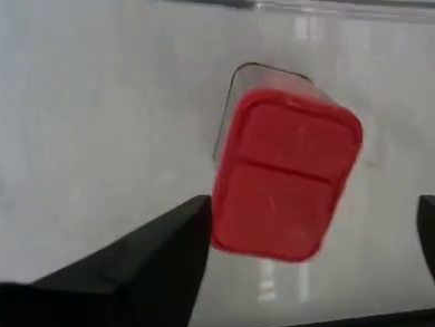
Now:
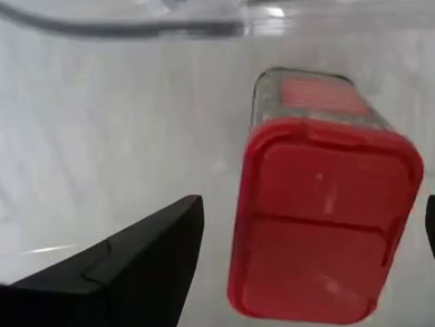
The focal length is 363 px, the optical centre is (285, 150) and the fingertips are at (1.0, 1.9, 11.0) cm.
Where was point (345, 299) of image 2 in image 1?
[296, 237]
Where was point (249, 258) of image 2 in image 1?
[226, 196]
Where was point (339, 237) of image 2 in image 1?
[299, 182]
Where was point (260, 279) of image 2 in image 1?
[236, 215]
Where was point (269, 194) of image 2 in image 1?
[250, 143]
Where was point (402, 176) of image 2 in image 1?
[348, 140]
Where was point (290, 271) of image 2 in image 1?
[260, 209]
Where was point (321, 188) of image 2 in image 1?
[288, 142]
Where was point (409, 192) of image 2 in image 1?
[352, 154]
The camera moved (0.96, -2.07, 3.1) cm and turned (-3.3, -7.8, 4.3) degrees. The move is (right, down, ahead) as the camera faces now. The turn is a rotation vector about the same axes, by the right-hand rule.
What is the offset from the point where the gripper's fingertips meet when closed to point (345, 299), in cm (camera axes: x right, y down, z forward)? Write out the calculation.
In image 1: (296, 237)
Lens distortion: small
Corrected for the turn = (296, 237) rotated by (3.3, 7.8, -4.3) degrees = (351, 213)
Disparity in y = 213 − 299 = -86 px
Pixels from centre = 213 − 150 = 63 px
Depth = (focal length × move down − pixels from centre × move ahead) / disparity = (363 × (-2.07) − 63 × 3.1) / (-86) = (-751.41 − 195.3) / (-86) = -946.71 / (-86) = 11.0 cm
Right of the camera = (x − centre x) × depth / focal length = (345 − 285) × 11.0 / 363 = 1.8 cm
Down from the camera = (y − centre y) × depth / focal length = (299 − 150) × 11.0 / 363 = 4.5 cm
From the fingertips = (right, down, depth) − fingertips = (1.8, 4.5, 11.0) − (1.0, 1.9, 11.0) = (0.8, 2.6, 0.0) cm
Between the fingers? no
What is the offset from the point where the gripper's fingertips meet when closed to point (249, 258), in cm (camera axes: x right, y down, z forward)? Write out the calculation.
In image 1: (226, 196)
Lens distortion: small
Corrected for the turn = (226, 196) rotated by (3.3, 7.8, -4.3) degrees = (279, 177)
Disparity in y = 177 − 258 = -81 px
Pixels from centre = 177 − 150 = 27 px
Depth = (focal length × move down − pixels from centre × move ahead) / disparity = (363 × (-2.07) − 27 × 3.1) / (-81) = (-751.41 − 83.7) / (-81) = -835.11 / (-81) = 10.3 cm
Right of the camera = (x − centre x) × depth / focal length = (249 − 285) × 10.3 / 363 = -1.0 cm
Down from the camera = (y − centre y) × depth / focal length = (258 − 150) × 10.3 / 363 = 3.1 cm
From the fingertips = (right, down, depth) − fingertips = (-1.0, 3.1, 10.3) − (1.0, 1.9, 11.0) = (-2.0, 1.2, -0.7) cm
Between the fingers? maybe
